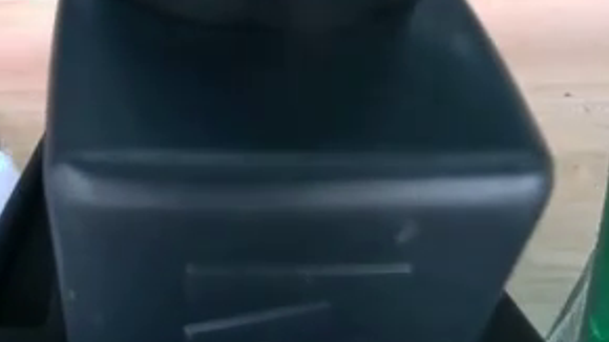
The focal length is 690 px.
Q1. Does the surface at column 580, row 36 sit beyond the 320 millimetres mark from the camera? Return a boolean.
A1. true

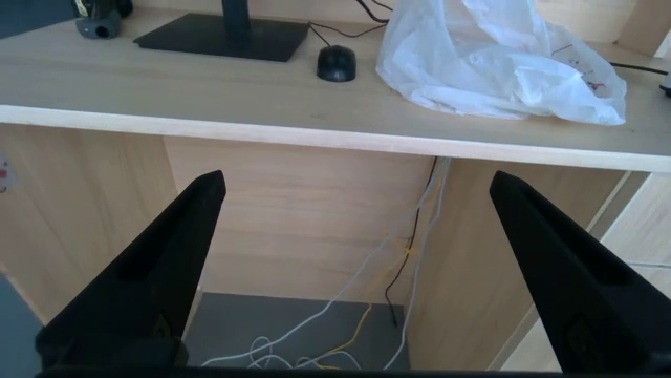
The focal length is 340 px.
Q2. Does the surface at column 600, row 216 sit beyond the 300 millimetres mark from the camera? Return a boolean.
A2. true

